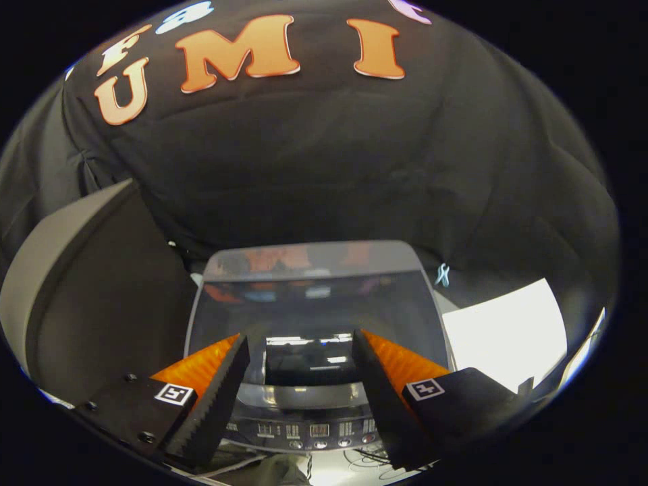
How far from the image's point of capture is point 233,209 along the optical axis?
88.2cm

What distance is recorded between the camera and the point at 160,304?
266 millimetres

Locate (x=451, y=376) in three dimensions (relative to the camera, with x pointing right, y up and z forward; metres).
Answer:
(0.062, -0.068, 0.070)

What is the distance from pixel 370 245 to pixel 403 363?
311 mm

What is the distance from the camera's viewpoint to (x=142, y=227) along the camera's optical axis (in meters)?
0.238

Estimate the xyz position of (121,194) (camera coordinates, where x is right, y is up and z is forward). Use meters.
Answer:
(-0.251, 0.077, 0.184)

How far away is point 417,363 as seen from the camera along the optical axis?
95 mm

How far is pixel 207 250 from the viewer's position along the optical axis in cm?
110.7

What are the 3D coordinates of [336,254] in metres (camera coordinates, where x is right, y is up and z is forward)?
(0.022, -0.024, 0.387)

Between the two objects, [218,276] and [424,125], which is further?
[424,125]

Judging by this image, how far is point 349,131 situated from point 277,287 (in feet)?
2.015

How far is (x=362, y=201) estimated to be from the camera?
869 mm

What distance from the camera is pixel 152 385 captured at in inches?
2.04

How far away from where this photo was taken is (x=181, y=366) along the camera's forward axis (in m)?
0.082

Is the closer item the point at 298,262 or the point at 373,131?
the point at 298,262

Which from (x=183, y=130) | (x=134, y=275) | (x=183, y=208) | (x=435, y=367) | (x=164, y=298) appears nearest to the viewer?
(x=435, y=367)

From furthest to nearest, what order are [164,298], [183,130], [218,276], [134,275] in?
[183,130]
[218,276]
[164,298]
[134,275]

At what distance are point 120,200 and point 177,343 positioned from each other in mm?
283

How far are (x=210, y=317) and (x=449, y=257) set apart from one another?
45.88 inches

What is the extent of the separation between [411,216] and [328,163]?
1.502 feet

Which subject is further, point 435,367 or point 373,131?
point 373,131

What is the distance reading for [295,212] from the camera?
904 mm

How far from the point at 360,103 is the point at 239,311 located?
0.737 m
